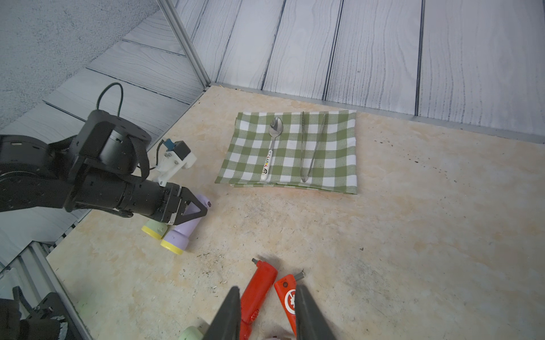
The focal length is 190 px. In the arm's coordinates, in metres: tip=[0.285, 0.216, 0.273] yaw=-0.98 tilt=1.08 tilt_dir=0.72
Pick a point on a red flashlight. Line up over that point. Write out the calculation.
Red flashlight: at (261, 282)
Going straight down, the gripper lands at: (308, 312)
Gap right in the picture ≈ -0.071 m
Gap up in the picture ≈ 0.038 m
Picture right, in the arm's axes = (cos(yaw), sin(yaw)) = (cos(-0.98), sin(-0.98)) = (0.557, -0.830)
Picture up, in the arm's axes = (-sin(yaw), cos(yaw)) = (0.830, 0.557)
Move = gap right × picture right + gap up × picture up = -0.071 × (0.557, -0.830) + 0.038 × (0.830, 0.557) = (-0.008, 0.080) m
New position = tip + move = (0.285, 0.216) + (-0.008, 0.080) = (0.277, 0.296) m
Length of the move = √((-0.008)² + 0.080²) = 0.080 m
Already lined up (within 0.02 m)? 0.080 ≥ 0.02, so no
